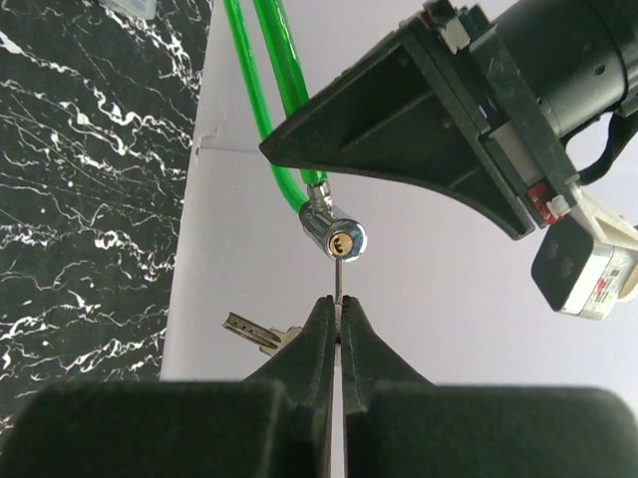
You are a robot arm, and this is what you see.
1. Give me the depth of the point at x=63, y=231.
A) 87.4 cm
B) 52.6 cm
C) 145.1 cm
D) 31.7 cm
B
2. Give me the depth of the point at x=556, y=290.
A) 6.6 cm
B) 3.8 cm
C) 11.4 cm
D) 19.9 cm
D
3. Give me the depth of the point at x=446, y=234.
A) 99.6 cm
B) 70.3 cm
B
4. Give me the depth of the point at x=548, y=210.
A) 17.2 cm
B) 9.2 cm
A
